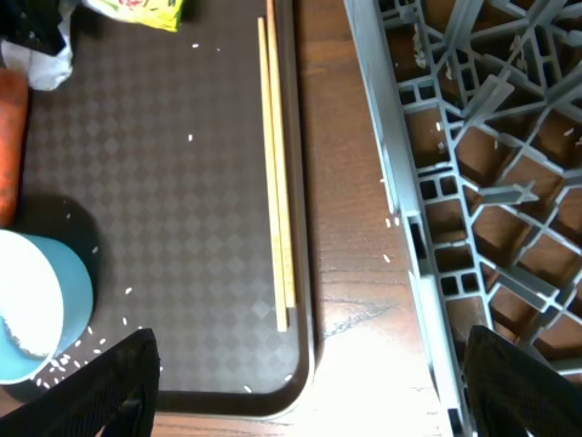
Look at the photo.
Question: Between the spot at pixel (477,404) and the spot at pixel (120,35), what's closest to the camera?
Answer: the spot at pixel (477,404)

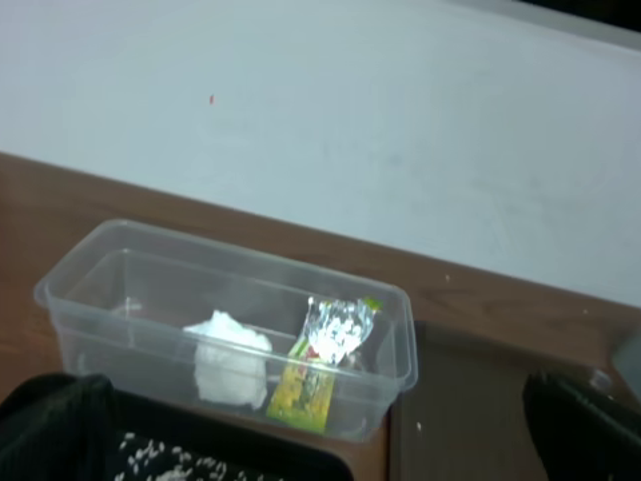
Question: Between the spot at pixel (239,356) and the spot at pixel (446,26), what's closest to the camera?
Answer: the spot at pixel (239,356)

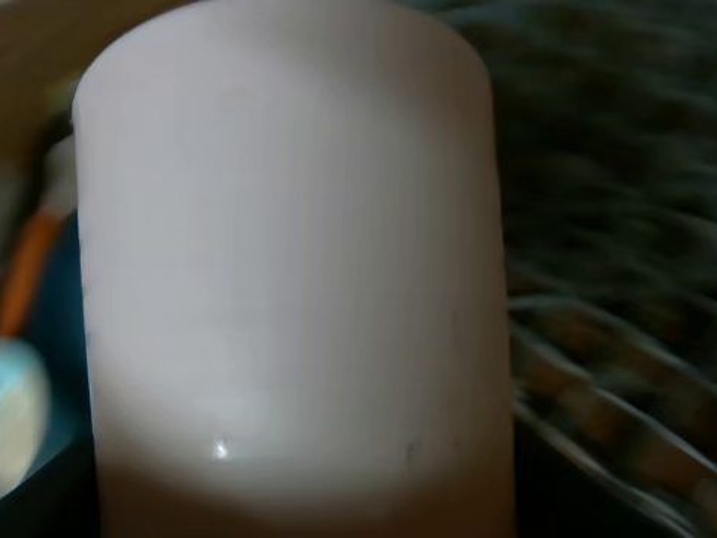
Question: Between the spot at pixel (212,332) and the spot at pixel (557,105), what's closest to the camera?
Answer: the spot at pixel (212,332)

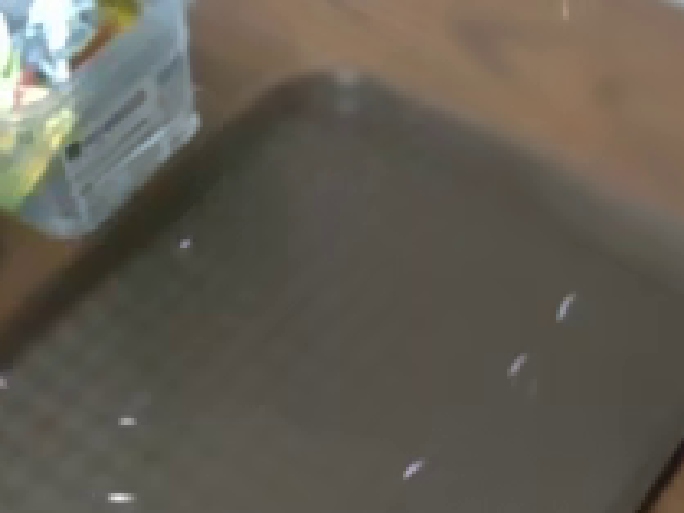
Question: Between the spot at pixel (538,459) and the spot at pixel (548,204), what's closest to the camera?
Answer: the spot at pixel (538,459)

